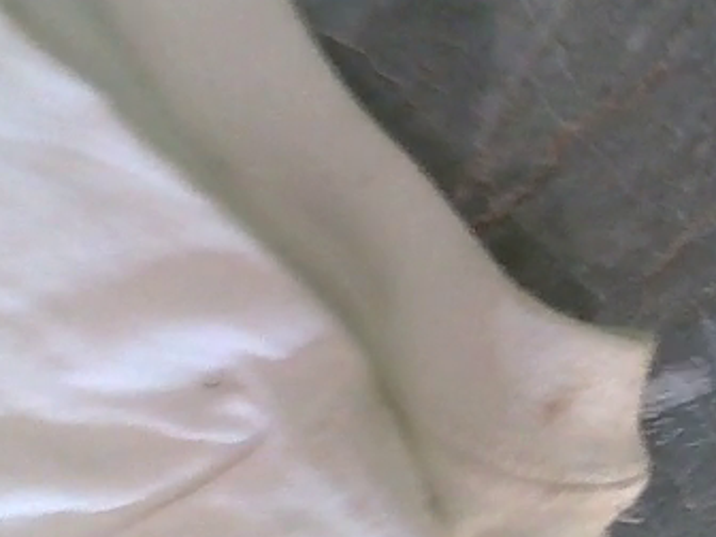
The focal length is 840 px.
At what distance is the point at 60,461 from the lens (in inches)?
5.92

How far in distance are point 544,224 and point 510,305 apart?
17 millimetres

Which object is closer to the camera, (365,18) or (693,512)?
(365,18)

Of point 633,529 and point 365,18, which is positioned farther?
point 633,529

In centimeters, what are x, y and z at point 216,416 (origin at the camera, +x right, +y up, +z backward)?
(-2.4, -2.5, -14.1)

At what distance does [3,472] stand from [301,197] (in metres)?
0.08

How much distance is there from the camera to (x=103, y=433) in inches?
5.84

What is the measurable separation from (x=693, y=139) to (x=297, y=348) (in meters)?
0.07

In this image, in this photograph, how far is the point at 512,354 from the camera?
130mm

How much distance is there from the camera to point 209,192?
5.38 inches

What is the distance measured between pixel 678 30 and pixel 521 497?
0.249 ft

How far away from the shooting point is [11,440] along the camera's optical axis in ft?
0.49

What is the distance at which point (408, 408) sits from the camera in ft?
0.44

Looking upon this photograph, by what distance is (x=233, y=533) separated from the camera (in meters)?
0.14

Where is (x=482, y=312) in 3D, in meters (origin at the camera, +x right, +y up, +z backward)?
(0.020, -0.007, -0.132)

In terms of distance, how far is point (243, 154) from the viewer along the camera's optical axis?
137 mm

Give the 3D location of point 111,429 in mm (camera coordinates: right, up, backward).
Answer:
(-44, -29, -148)

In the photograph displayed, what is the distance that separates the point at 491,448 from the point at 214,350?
0.05m

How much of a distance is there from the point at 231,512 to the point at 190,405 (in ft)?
0.07

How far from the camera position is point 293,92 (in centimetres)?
13.4
